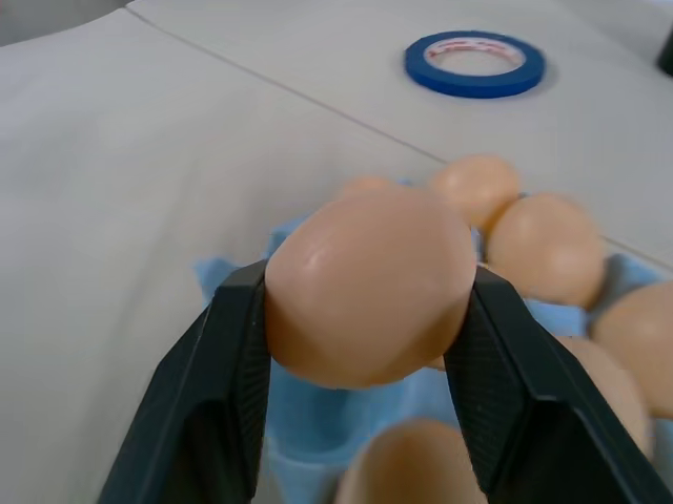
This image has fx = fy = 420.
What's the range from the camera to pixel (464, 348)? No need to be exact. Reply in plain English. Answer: The z-distance from the camera to pixel (464, 348) is 79 mm.
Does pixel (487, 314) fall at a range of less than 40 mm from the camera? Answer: no
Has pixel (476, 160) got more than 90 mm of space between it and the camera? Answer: yes
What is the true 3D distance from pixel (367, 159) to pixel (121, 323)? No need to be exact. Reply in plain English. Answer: Measured in 3D, the distance from pixel (367, 159) to pixel (121, 323) is 167 mm.
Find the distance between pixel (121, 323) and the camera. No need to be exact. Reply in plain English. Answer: The distance from the camera to pixel (121, 323) is 182 mm.
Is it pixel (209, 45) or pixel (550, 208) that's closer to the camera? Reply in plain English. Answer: Depth-wise, of pixel (209, 45) and pixel (550, 208), the nearer is pixel (550, 208).
